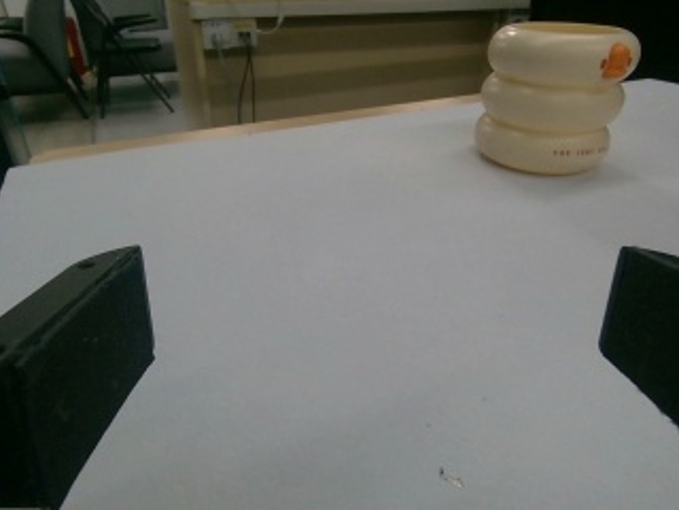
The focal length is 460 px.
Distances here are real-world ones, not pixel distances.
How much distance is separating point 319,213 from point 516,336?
14.4 centimetres

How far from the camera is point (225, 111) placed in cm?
153.3

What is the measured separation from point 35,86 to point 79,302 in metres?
3.397

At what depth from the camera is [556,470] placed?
147mm

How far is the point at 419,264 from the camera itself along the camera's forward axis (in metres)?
0.247

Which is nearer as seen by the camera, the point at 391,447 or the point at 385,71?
the point at 391,447

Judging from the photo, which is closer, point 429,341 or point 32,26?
point 429,341

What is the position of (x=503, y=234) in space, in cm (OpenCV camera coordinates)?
(9.7, -1.2, 27.6)

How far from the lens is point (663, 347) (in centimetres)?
8.2

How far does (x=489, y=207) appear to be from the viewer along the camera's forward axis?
30.7cm

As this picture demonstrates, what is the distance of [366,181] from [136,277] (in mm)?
268

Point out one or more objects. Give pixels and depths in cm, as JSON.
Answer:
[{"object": "holder", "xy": [550, 105], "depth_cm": 32.7}]

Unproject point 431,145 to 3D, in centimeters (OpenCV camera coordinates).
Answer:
(8.2, -9.7, 41.1)

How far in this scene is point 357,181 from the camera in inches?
13.38

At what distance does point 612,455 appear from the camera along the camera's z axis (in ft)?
0.498

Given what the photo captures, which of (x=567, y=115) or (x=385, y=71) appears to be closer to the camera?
(x=567, y=115)

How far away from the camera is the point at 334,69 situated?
5.055 feet

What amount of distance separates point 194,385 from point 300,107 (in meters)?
1.514
